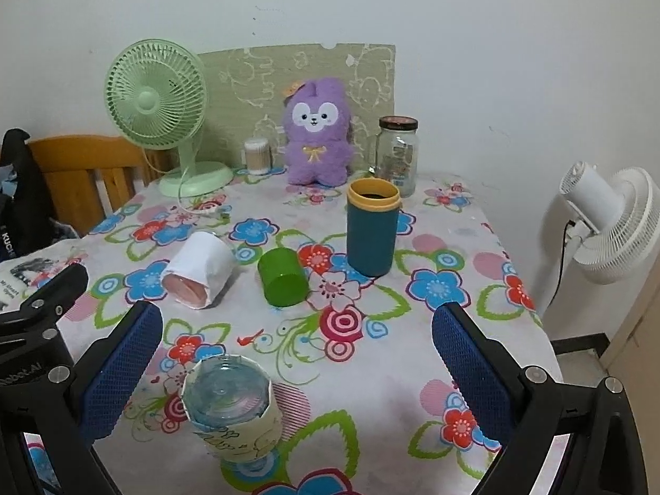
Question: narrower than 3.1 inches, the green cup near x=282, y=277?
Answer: yes

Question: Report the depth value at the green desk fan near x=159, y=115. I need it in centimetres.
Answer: 53.2 centimetres

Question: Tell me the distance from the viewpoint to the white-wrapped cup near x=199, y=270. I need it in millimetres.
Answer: 333 millimetres

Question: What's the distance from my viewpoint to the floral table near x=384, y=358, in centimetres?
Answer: 27.8 centimetres

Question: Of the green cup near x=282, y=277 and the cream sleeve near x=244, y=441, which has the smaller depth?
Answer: the cream sleeve

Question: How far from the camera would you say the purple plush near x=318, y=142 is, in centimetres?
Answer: 61.6 centimetres

